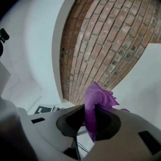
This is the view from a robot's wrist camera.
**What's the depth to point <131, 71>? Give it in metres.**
The depth is 0.237 metres.

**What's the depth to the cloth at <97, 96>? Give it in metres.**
The depth is 0.092 metres.

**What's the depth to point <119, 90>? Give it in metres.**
The depth is 0.321 metres.

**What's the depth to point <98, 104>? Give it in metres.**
The depth is 0.089 metres.

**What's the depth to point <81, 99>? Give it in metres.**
The depth is 0.870 metres.

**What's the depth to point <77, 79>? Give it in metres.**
The depth is 0.605 metres.

